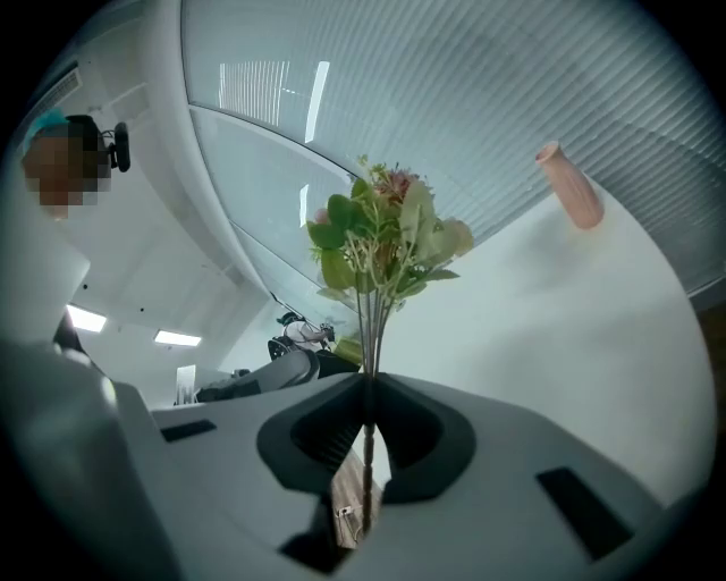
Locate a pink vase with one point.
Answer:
(571,186)

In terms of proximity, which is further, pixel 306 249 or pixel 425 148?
pixel 306 249

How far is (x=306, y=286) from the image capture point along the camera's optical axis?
172.6 centimetres

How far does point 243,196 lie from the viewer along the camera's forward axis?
3.088 ft

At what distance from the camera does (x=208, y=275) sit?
8.096 ft

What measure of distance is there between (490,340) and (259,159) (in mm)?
1060

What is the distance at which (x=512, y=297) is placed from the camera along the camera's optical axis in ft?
0.857

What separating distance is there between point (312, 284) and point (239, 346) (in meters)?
3.318

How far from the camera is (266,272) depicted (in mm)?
2387

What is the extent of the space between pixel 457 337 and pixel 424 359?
0.364ft

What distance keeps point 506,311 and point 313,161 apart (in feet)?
2.339

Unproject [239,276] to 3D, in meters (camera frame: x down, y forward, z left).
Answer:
(-0.288, 3.445, 2.916)

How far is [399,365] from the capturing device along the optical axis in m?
0.499

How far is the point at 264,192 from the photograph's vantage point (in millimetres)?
799

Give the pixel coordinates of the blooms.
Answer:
(386, 234)

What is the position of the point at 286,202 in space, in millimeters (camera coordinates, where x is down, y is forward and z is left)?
(-445, 784, 410)

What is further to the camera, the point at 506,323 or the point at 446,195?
the point at 446,195

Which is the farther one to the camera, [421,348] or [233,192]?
[233,192]

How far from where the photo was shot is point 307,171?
567 millimetres
